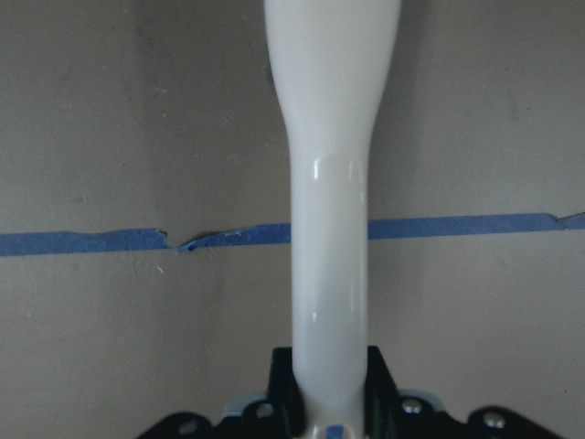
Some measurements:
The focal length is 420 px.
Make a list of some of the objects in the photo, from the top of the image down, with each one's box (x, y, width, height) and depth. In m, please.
- blue tape strip: [177, 213, 408, 39]; 0.208 m
- blue tape strip: [0, 229, 170, 27]; 0.175 m

